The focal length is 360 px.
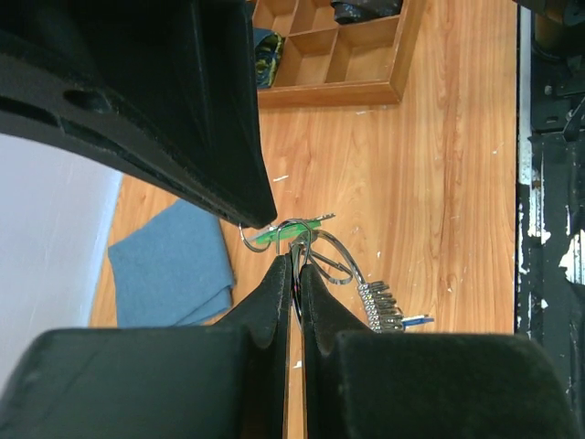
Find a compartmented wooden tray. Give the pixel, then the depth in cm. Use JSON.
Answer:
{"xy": [347, 91], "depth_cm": 45.1}

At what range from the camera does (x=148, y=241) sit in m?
0.61

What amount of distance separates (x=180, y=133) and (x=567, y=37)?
1.269ft

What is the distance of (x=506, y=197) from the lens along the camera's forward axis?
0.36 meters

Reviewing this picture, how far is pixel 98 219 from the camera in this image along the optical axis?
730 millimetres

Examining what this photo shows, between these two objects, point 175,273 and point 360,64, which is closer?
point 360,64

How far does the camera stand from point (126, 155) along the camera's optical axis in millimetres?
106

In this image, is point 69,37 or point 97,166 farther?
point 97,166

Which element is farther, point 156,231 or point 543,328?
point 156,231

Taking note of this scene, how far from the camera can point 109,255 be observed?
0.65 meters

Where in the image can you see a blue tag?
[416, 320]

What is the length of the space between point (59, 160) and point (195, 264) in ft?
1.20

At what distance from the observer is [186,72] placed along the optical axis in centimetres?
10.8

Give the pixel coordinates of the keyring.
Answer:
(331, 261)

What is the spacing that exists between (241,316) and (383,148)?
0.40 meters

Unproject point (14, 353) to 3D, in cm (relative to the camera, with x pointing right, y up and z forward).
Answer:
(-49.5, -22.7, 61.4)

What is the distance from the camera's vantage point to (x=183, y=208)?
590 mm

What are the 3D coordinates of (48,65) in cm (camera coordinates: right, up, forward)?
(-4.9, 3.1, 7.0)

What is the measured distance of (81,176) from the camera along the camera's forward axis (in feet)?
2.31

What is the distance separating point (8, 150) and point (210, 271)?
42.2 centimetres
